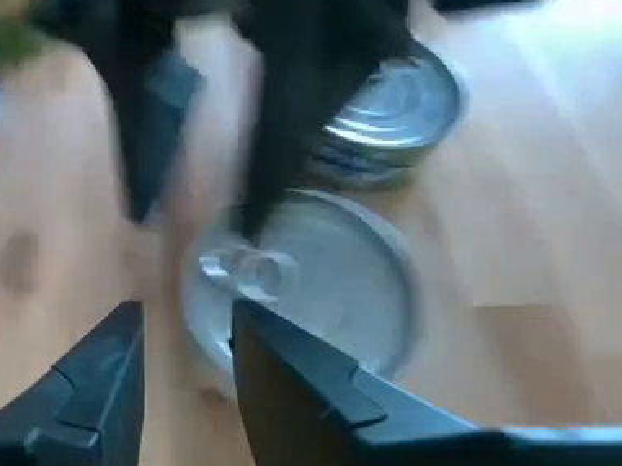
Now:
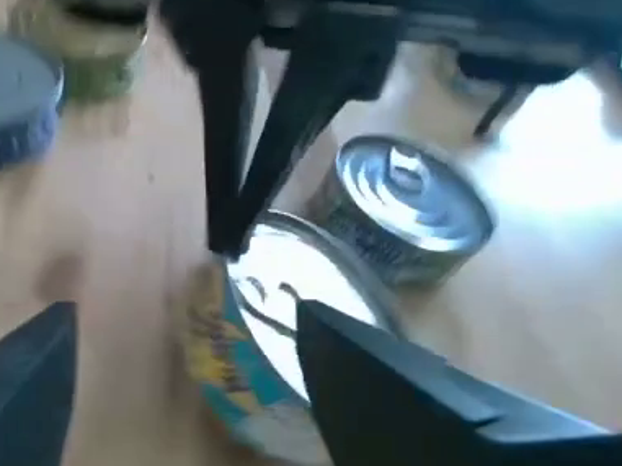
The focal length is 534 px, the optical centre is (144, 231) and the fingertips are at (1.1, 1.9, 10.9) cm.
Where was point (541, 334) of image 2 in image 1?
[523, 209]
